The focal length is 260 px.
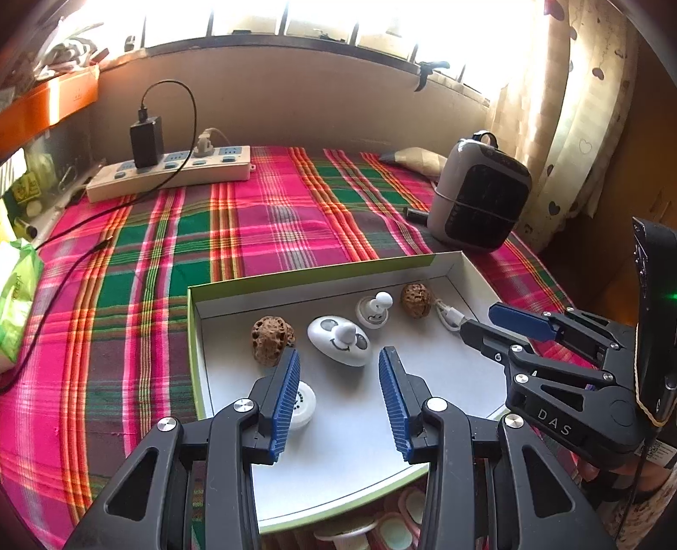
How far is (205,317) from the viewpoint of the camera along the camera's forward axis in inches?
6.73

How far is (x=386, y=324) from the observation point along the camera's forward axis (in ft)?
0.667

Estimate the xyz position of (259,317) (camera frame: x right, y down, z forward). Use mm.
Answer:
(-57, 30, 183)

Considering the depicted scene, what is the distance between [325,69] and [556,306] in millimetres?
567

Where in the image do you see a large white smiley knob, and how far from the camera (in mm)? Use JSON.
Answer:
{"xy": [338, 341], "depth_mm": 159}

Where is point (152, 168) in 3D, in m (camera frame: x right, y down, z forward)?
(-0.248, -0.146, 0.269)

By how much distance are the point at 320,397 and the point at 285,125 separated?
1.617 feet

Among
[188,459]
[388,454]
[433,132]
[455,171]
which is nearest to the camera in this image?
[188,459]

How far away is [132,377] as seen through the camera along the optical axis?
0.421 feet

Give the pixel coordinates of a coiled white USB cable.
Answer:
(450, 317)

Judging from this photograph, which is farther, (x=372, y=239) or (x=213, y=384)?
(x=372, y=239)

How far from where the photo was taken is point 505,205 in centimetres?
25.5

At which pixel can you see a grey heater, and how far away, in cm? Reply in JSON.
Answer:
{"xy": [480, 198], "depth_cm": 25.3}

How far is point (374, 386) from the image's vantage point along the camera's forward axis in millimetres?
165

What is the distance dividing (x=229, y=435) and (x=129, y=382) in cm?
13.0

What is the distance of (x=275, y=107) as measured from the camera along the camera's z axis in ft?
1.398

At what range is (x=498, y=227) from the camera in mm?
274

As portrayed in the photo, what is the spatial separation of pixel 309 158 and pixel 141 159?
27.0 centimetres

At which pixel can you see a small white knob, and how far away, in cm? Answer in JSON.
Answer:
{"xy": [377, 306], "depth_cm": 18.8}

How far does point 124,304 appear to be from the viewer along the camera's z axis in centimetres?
16.1

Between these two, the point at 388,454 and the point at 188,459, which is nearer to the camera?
the point at 188,459
